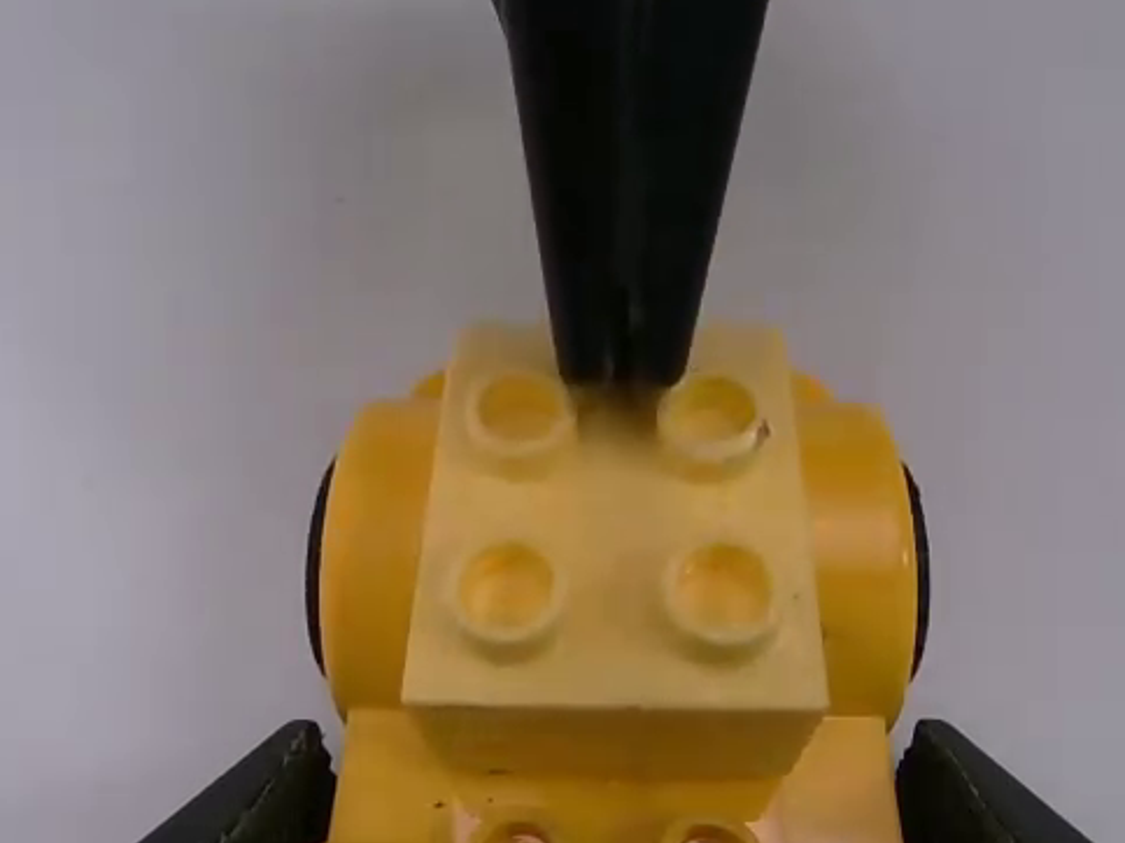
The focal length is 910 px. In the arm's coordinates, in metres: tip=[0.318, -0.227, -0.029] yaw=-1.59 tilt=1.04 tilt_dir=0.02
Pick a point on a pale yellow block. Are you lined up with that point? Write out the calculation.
Pale yellow block: at (616, 546)
Spot straight below the gripper: (602, 778)
Error right in the picture ≈ 0.003 m
Error up in the picture ≈ 0.011 m
Picture right, in the arm's axes = (cos(yaw), sin(yaw)) = (cos(-1.59), sin(-1.59)) = (-0.019, -1.000)
Picture up, in the arm's axes = (-sin(yaw), cos(yaw)) = (1.000, -0.019)
Move = error right × picture right + error up × picture up = 0.003 × (-0.019, -1.000) + 0.011 × (1.000, -0.019) = (0.011, -0.003) m
Goal = tip + move = (0.318, -0.227) + (0.011, -0.003) = (0.329, -0.230) m
Distance to move = √(0.011² + (-0.003)²) = 0.011 m
Lined up (within 0.02 m)? 0.011 < 0.02, so yes
